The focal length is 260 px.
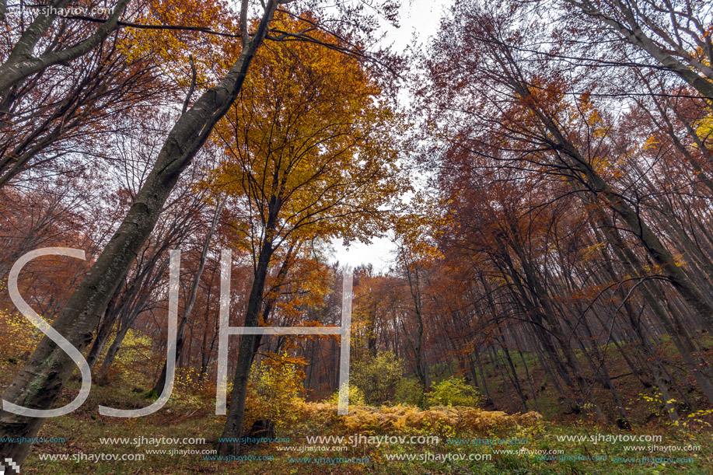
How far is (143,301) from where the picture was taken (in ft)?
37.1

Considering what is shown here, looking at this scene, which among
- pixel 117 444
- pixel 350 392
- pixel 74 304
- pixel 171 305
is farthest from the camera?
pixel 350 392

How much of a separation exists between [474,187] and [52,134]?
9.79 metres

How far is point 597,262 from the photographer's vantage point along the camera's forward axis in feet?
45.8

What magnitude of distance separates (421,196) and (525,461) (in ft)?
16.4

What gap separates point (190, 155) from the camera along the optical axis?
8.20 ft

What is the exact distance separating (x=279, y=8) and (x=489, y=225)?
24.3 ft

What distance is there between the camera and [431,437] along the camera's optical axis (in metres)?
6.04

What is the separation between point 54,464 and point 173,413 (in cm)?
664

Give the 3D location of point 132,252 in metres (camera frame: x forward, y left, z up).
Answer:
(2.08, 1.78, -0.12)

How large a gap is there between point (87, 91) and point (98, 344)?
29.5 ft

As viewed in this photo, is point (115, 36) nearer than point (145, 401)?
Yes

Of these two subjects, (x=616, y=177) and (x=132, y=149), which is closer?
(x=616, y=177)

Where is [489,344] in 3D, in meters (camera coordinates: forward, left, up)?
(10.15, -5.15, -4.12)

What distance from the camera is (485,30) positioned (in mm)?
5344

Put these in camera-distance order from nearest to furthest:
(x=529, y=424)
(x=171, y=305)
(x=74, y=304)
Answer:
(x=74, y=304) → (x=529, y=424) → (x=171, y=305)

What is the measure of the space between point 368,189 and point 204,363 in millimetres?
15602

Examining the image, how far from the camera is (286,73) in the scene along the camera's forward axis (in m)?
5.36

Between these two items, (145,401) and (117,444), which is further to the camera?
(145,401)

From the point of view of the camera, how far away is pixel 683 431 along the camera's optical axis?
17.0ft

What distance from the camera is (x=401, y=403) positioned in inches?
555

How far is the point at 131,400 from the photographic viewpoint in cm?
981

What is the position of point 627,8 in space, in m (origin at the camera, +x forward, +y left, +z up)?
(4.06, -4.21, 3.54)
